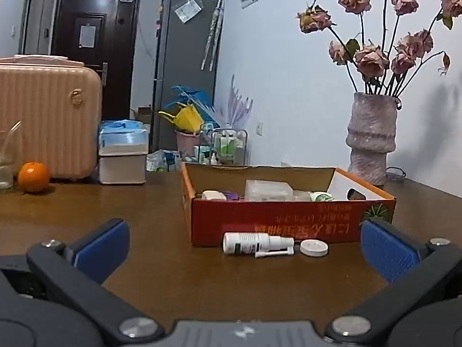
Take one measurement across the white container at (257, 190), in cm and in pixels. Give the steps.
True size ≈ 9.2 cm
Opposite edges: (245, 190), (293, 190)
Size in the image = 293 − 245 = 48 px
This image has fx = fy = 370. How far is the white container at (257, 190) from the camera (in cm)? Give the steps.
Depth = focal length × true size / size in the image = 370 × 9.2 / 48 = 70.9 cm
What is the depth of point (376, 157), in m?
0.913
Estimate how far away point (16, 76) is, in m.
0.616
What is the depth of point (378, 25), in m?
1.225
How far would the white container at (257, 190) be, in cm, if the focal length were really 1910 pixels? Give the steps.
Depth = focal length × true size / size in the image = 1910 × 9.2 / 48 = 366.1 cm
